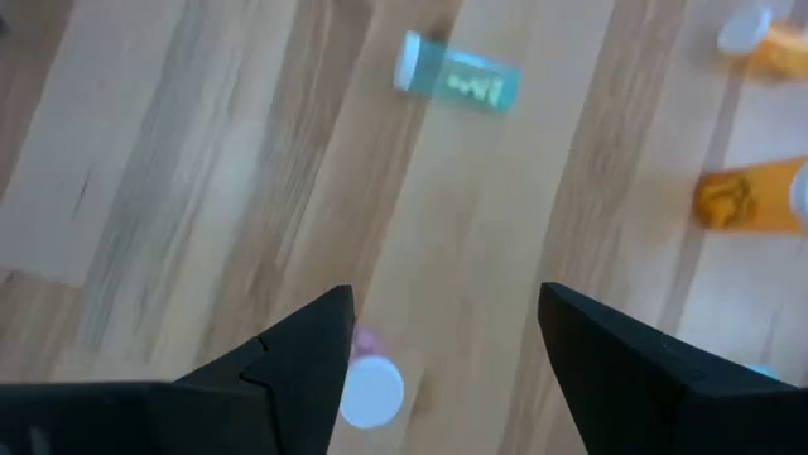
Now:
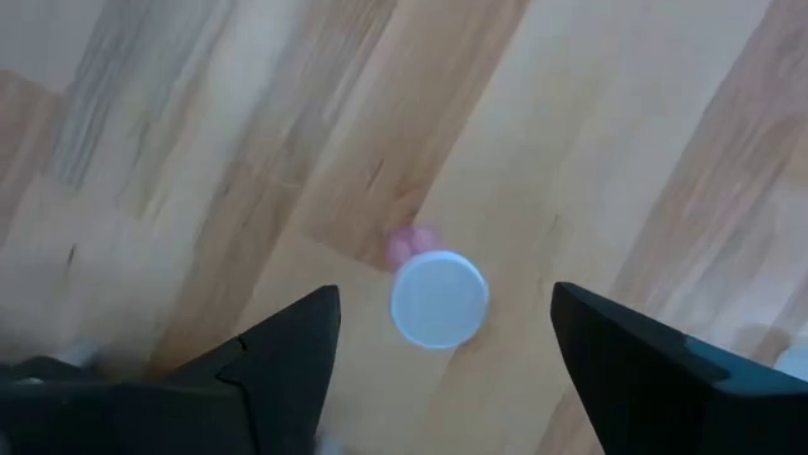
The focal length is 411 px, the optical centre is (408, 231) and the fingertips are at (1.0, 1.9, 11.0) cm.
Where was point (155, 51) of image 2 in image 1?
[147, 241]
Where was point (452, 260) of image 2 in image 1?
[382, 367]
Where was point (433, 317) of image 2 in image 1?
[368, 406]
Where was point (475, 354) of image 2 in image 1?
[424, 421]
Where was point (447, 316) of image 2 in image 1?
[377, 404]
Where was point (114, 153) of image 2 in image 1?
[123, 320]
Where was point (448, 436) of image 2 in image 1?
out of view
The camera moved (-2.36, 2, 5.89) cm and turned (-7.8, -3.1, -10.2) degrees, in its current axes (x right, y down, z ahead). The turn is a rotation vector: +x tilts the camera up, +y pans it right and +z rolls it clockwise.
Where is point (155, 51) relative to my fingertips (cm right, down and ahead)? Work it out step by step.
Match in image 1: (147, 241)
Lens distortion: small
Without the rotation = (147, 241) rotated by (7.8, 3.1, 10.2) degrees = (181, 142)
Parallax in y = 142 - 51 = 91 px
Pixels from centre = 142 - 231 = -89 px
Depth = (focal length * move down - pixels from centre * move ahead) / parallax = (411 * 2 - (-89) * 5.89) / 91 = (822 - (-524.21)) / 91 = 1346.21 / 91 = 14.8 cm
Right of the camera = (x - centre x) * depth / focal length = (155 - 408) * 14.8 / 411 = -9.1 cm
Down from the camera = (y - centre y) * depth / focal length = (51 - 231) * 14.8 / 411 = -6.5 cm
From the fingertips = (right, down, depth) - fingertips = (-9.1, -6.5, 14.8) - (1.0, 1.9, 11.0) = (-10.1, -8.4, 3.8) cm
Between the fingers? no
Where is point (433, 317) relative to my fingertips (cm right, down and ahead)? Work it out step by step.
Match in image 1: (368, 406)
Lens distortion: small
Without the rotation = (368, 406) rotated by (7.8, 3.1, 10.2) degrees = (368, 335)
Parallax in x = 368 - 433 = -65 px
Pixels from centre = 368 - 408 = -40 px
Depth = (focal length * move right - pixels from centre * move ahead) / parallax = (411 * (-2.36) - (-40) * 5.89) / (-65) = (-969.96 - (-235.6)) / (-65) = -734.36 / (-65) = 11.3 cm
Right of the camera = (x - centre x) * depth / focal length = (433 - 408) * 11.3 / 411 = 0.7 cm
Down from the camera = (y - centre y) * depth / focal length = (317 - 231) * 11.3 / 411 = 2.4 cm
From the fingertips = (right, down, depth) - fingertips = (0.7, 2.4, 11.3) - (1.0, 1.9, 11.0) = (-0.3, 0.5, 0.3) cm
Between the fingers? yes
